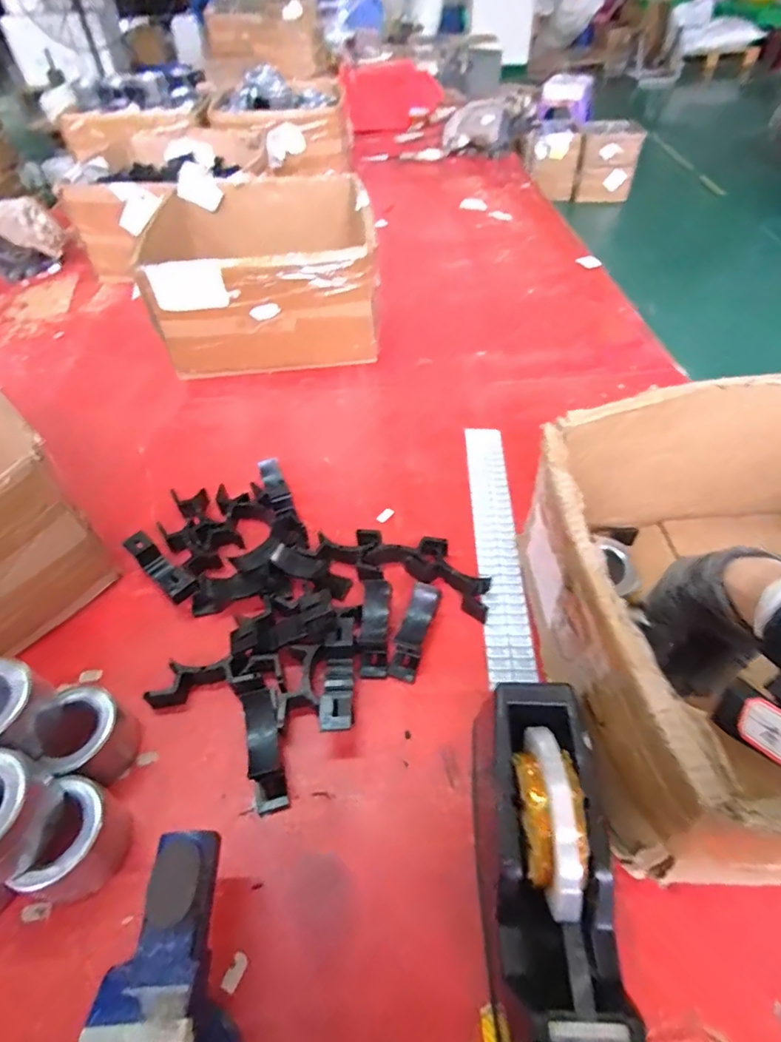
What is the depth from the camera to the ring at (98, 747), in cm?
43.1
